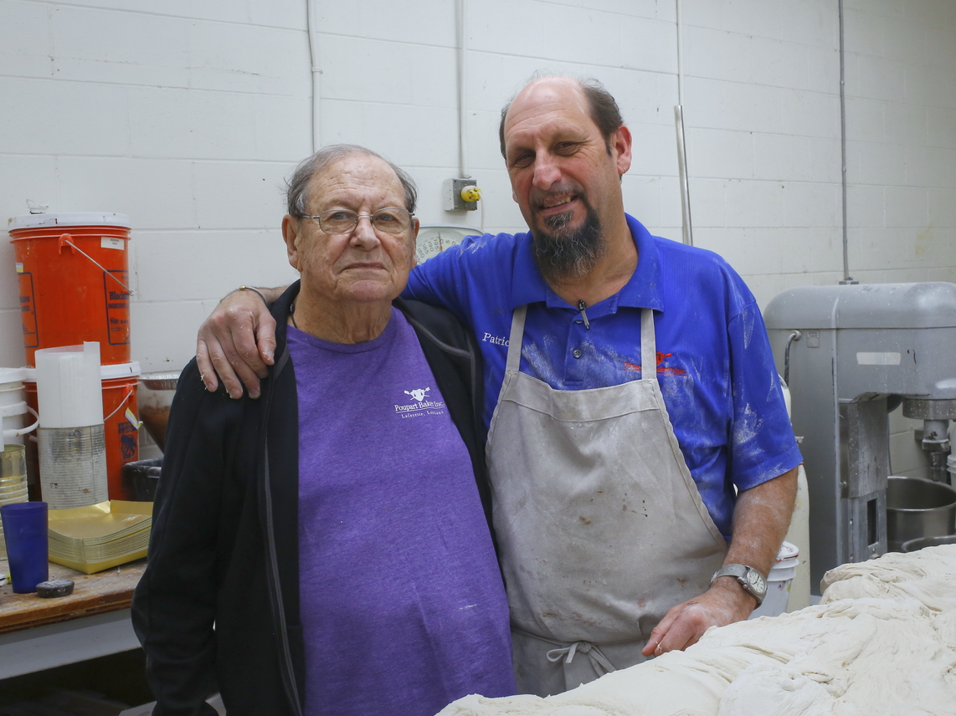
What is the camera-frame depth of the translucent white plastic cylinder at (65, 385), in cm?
210.9
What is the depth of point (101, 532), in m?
1.985
